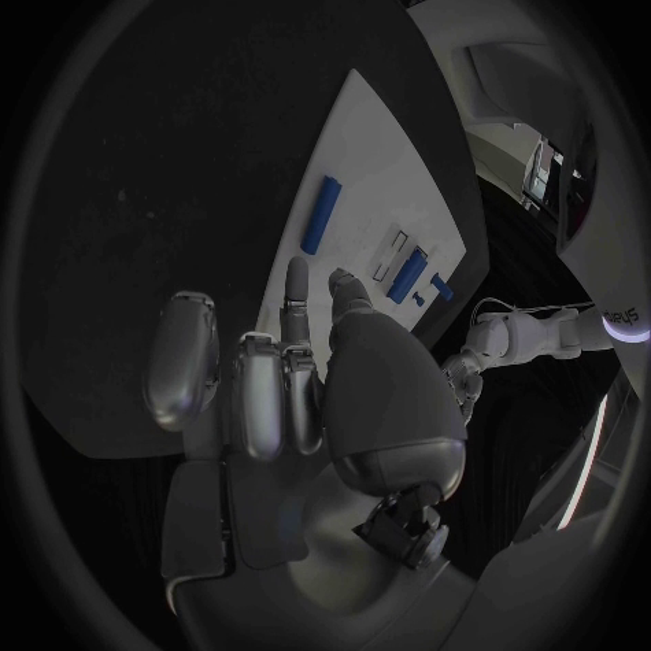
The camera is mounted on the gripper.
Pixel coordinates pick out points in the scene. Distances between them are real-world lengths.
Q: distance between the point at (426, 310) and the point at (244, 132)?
approximately 0.443 meters

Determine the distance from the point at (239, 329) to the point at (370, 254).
approximately 0.155 meters

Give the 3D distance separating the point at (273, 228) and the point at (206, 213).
approximately 0.051 meters

